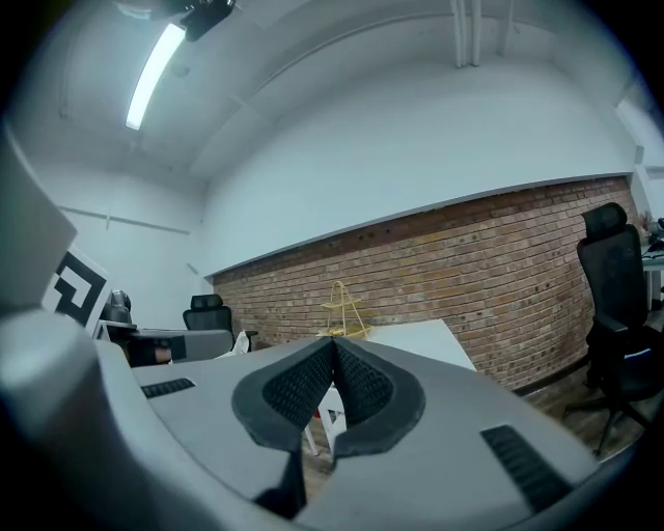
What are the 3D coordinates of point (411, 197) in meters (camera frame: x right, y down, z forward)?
(0.453, -0.382, 0.834)

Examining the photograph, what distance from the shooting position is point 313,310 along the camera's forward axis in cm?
122.0

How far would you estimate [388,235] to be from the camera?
1.00 meters

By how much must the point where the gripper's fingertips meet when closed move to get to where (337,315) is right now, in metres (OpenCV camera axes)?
(0.035, 0.338, 1.020)

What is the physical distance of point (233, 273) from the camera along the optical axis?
177.0cm

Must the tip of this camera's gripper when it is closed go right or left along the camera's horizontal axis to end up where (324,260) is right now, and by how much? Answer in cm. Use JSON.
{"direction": "left", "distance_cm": 6.7}

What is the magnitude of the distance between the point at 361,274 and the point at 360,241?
0.758ft

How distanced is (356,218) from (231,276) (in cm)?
170.4

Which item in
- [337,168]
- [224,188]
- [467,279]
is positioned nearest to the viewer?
[467,279]

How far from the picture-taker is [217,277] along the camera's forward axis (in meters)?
1.99

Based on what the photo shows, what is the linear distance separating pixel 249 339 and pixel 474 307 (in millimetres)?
1806

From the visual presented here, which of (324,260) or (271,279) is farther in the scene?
(271,279)

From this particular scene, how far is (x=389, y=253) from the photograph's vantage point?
3.264 ft

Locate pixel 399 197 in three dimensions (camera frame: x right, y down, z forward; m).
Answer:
(0.393, -0.389, 0.865)

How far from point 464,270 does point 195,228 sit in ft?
10.76

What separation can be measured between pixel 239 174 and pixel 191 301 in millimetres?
1598

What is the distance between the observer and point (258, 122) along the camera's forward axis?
147.2 cm

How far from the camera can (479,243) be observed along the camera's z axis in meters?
0.75

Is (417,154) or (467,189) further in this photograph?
(417,154)

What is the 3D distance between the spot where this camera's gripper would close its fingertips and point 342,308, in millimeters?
729

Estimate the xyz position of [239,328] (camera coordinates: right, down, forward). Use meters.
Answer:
(-1.150, 0.798, 1.674)

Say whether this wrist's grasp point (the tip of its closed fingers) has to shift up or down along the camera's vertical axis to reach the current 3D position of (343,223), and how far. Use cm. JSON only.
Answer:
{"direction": "up", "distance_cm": 31.0}

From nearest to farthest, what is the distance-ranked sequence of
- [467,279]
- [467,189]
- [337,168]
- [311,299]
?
[467,189], [467,279], [337,168], [311,299]

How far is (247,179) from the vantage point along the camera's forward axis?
158.6 centimetres

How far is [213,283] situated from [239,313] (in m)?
0.84

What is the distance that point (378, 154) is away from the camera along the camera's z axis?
0.93m
